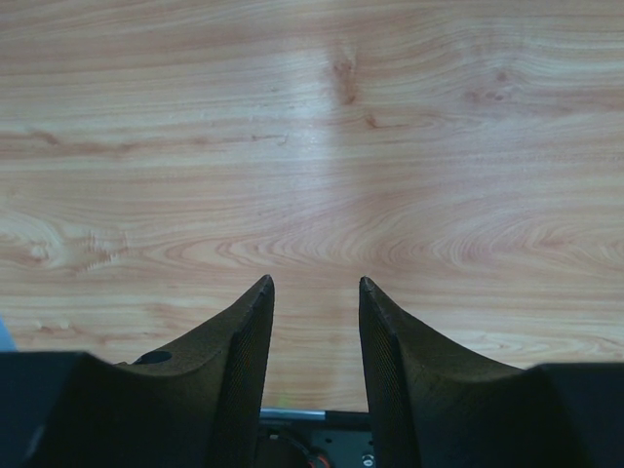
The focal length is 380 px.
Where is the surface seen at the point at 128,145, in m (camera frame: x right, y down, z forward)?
(-0.132, -0.063, 0.261)

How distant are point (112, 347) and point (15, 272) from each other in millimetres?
103

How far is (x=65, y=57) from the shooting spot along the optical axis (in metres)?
0.240

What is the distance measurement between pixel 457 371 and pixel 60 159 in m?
0.305

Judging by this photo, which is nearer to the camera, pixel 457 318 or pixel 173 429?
pixel 173 429

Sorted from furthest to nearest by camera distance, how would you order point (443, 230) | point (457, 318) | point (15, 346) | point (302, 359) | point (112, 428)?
point (15, 346) > point (302, 359) > point (457, 318) > point (443, 230) > point (112, 428)

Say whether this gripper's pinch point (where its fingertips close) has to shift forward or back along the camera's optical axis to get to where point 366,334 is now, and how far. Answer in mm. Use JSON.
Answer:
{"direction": "back", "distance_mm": 28}

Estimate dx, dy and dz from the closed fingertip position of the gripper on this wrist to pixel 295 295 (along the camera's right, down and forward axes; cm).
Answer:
(-1.7, 2.6, 15.0)

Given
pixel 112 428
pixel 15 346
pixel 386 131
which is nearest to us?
pixel 112 428

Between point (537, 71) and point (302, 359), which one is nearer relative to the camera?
point (537, 71)

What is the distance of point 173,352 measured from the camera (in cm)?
7.7

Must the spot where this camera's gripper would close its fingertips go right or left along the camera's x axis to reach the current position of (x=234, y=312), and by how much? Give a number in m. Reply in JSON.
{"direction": "left", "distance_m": 0.022}

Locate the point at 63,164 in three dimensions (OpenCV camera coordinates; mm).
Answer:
(-185, -53, 273)

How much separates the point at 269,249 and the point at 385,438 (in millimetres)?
205

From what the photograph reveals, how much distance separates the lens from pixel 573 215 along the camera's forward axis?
0.247 m

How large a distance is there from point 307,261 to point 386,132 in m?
0.109

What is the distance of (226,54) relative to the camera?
0.229 m

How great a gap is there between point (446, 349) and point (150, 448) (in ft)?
0.193

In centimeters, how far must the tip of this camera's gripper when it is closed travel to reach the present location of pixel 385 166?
12.7

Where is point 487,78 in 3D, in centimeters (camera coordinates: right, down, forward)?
(9.8, -9.2, 21.9)

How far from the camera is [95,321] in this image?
0.335 metres

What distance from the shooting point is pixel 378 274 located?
28.2 cm

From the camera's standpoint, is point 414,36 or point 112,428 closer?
point 112,428

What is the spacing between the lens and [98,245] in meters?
0.299

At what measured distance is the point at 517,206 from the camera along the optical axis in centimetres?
24.9

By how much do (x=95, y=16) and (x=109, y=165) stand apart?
9.3 centimetres

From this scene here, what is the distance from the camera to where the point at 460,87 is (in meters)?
0.222
